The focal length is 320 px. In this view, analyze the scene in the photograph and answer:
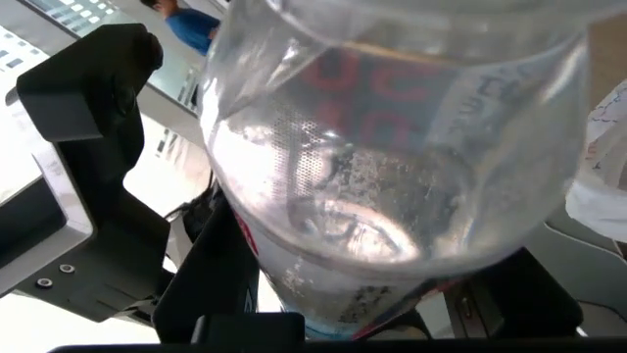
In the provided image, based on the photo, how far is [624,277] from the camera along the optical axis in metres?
1.049

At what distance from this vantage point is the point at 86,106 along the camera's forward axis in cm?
10.2

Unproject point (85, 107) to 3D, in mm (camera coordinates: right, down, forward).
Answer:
(-73, -22, 102)

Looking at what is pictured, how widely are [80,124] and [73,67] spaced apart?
0.063 ft

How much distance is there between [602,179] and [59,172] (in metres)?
0.589

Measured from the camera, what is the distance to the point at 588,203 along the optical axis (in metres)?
0.428

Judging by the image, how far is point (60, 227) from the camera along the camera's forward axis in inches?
6.09

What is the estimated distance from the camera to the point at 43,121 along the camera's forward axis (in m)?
0.105

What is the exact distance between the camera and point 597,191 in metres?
0.434

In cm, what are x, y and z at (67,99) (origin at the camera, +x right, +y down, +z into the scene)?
(-7.8, -2.4, 10.0)

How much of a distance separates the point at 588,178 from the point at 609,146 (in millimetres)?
50

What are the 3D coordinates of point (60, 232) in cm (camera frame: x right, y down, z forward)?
(-12.4, 2.8, 15.5)

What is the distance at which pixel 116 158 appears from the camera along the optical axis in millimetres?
146

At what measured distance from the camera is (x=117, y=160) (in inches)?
5.77

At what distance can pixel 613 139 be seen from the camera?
425 mm
